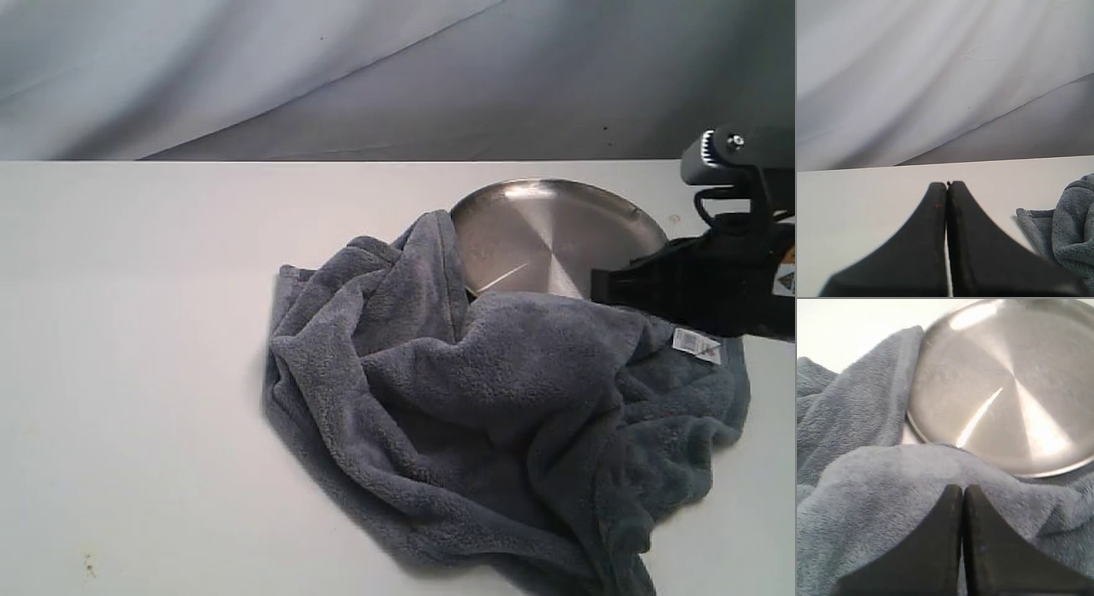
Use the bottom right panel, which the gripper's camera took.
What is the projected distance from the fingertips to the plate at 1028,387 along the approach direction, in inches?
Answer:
9.8 in
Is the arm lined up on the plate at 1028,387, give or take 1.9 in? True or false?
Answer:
false
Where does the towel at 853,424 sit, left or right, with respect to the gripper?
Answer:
left
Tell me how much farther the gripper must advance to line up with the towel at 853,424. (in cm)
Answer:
20.5 cm
